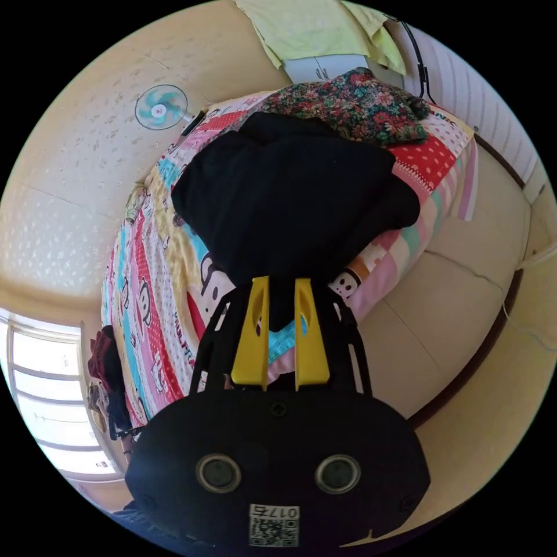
The distance between the lens and the spot at (353,229) is 12.7 cm.
The distance between the lens and the spot at (164,249) is 37.4 cm.
The distance between the lens and the spot at (346,271) is 14.1 cm.
The distance between the lens and the spot at (379,274) is 13.8 cm.
The distance between the lens and the spot at (161,348) is 30.0 cm.
